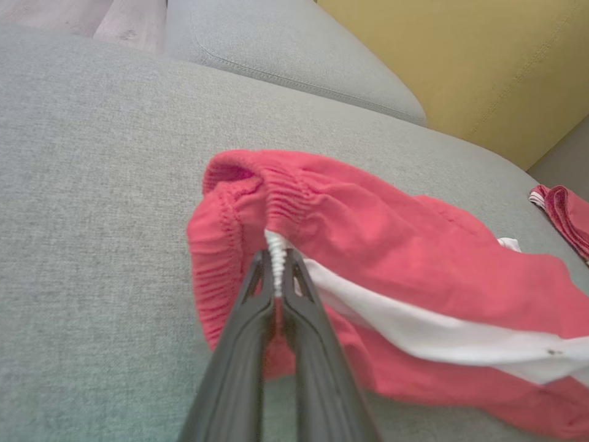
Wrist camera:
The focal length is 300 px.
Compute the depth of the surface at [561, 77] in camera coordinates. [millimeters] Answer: 611
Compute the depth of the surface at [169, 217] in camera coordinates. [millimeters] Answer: 154
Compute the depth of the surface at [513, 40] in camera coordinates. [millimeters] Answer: 611
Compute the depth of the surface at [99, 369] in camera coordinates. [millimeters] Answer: 101
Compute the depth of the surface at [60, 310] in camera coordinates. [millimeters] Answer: 107
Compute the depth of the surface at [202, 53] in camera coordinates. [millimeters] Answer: 492
